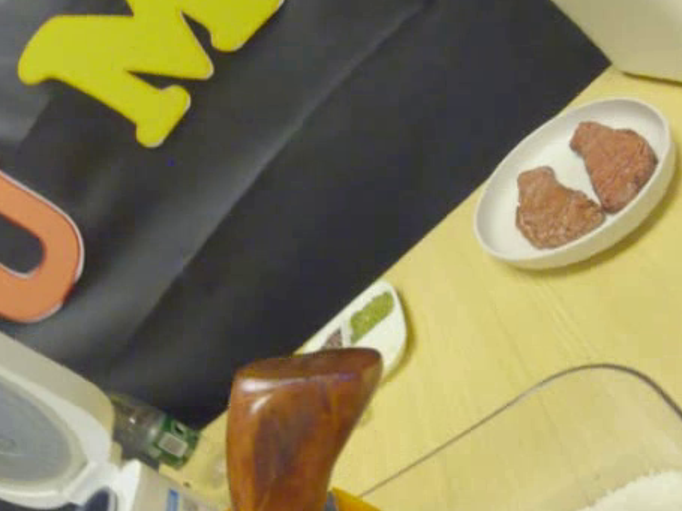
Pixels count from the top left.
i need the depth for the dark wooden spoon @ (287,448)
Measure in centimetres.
8.4
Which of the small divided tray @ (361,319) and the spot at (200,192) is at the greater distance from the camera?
spot at (200,192)
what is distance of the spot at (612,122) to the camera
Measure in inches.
16.0
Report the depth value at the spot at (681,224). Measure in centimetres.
27.9
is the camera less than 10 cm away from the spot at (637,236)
no
